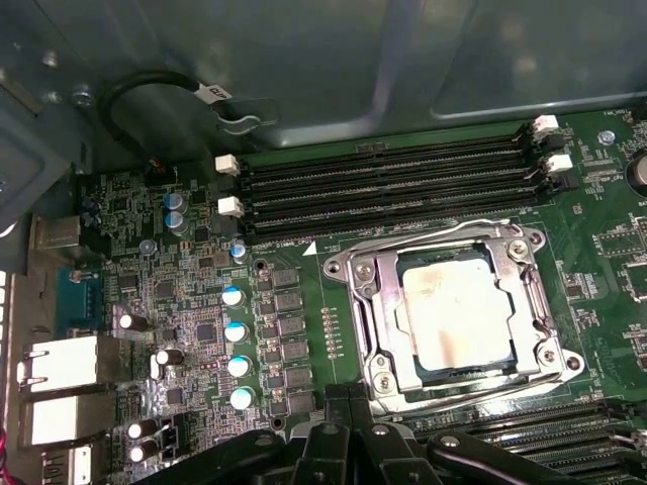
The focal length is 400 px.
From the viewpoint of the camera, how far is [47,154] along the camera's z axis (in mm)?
129

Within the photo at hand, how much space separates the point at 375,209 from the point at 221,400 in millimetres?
106

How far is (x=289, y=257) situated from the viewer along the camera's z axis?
0.180 m

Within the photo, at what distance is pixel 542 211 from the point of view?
0.618 feet

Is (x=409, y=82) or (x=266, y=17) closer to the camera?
(x=266, y=17)

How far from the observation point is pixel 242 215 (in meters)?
0.173

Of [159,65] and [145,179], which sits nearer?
[159,65]

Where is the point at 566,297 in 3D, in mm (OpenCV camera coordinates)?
(109, 23, 177)

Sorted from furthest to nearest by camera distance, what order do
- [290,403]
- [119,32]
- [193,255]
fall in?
[193,255], [290,403], [119,32]

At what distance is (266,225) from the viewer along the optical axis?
0.596 ft

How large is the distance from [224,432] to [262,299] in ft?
0.182

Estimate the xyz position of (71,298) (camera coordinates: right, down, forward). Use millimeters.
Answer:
(-104, 22, 165)

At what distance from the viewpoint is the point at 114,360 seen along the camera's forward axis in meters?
0.155

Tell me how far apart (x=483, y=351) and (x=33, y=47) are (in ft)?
0.617

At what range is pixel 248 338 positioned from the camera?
0.170 metres

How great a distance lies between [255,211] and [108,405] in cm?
9.8

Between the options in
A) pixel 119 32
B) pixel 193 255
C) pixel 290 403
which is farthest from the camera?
pixel 193 255

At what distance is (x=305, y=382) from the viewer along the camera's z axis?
15.9cm

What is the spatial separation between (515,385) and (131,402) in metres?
0.157

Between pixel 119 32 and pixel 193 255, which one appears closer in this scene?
pixel 119 32

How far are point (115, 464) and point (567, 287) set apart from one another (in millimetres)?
203

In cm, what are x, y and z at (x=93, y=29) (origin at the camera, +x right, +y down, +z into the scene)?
(-6.9, -6.5, 12.0)

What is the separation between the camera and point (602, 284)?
17.9cm
